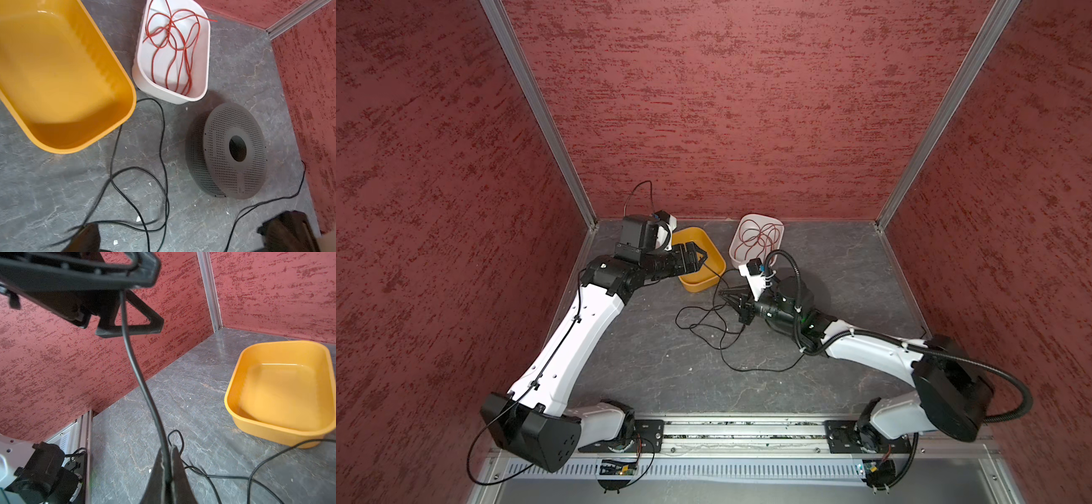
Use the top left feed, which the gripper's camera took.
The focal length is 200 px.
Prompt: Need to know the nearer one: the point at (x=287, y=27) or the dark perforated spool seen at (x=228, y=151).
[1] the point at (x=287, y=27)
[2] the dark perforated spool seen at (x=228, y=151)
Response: 2

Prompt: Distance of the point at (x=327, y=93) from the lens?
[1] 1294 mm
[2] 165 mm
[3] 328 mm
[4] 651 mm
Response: 4

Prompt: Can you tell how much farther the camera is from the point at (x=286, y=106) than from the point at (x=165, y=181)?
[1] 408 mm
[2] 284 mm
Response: 2

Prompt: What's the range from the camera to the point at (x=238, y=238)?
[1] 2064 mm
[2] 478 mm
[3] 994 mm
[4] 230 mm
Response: 2

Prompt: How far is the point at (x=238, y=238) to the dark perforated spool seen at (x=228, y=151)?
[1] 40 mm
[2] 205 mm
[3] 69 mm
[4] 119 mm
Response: 2

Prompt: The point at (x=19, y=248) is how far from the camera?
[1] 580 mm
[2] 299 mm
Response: 2

